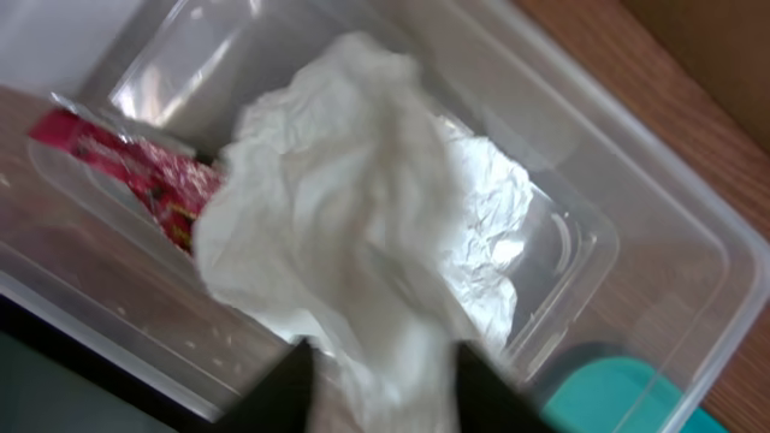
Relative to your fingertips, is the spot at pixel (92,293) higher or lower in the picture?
higher
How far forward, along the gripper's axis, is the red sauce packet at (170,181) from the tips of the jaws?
around 0.125 m
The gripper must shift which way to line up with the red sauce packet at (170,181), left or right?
left
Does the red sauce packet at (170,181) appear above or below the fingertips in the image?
above
